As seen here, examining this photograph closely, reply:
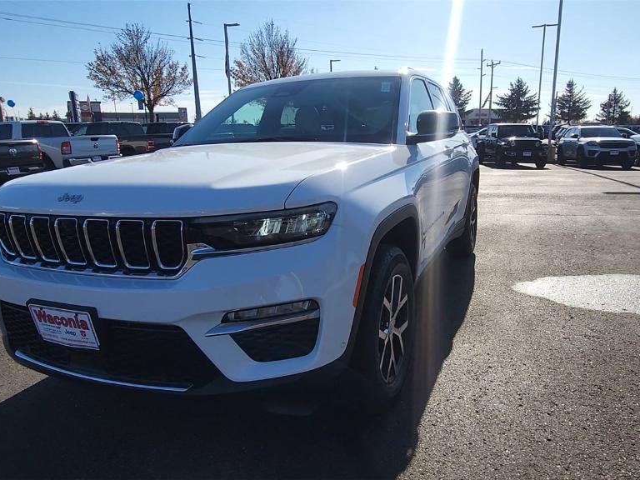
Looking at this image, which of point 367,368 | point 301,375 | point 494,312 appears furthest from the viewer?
point 494,312

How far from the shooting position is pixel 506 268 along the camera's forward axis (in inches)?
204

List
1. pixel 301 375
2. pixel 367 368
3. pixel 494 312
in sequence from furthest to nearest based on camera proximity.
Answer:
pixel 494 312 → pixel 367 368 → pixel 301 375

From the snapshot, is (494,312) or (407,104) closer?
(407,104)

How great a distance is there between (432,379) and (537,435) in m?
0.70

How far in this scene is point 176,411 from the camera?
266 cm

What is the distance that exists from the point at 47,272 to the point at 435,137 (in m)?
2.46

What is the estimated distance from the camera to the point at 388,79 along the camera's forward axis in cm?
350

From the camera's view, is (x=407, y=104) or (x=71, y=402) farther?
(x=407, y=104)

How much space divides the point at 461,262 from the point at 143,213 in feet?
13.8

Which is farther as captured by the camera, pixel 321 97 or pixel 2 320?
pixel 321 97

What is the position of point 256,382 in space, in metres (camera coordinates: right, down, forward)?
(-0.25, 0.55, 1.92)

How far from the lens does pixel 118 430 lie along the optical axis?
2516 millimetres

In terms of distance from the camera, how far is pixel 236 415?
2.61 metres

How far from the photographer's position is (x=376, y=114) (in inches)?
129

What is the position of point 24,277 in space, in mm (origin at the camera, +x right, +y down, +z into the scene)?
(-1317, 165, 2223)

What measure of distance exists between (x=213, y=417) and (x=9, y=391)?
133cm

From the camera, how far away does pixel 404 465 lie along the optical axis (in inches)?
85.9

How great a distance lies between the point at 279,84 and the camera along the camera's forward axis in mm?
3951

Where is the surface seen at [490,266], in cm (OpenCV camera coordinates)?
(186, 29, 529)

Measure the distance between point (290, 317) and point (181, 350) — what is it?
46 cm

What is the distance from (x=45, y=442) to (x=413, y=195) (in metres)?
2.31

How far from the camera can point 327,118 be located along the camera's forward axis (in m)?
3.33
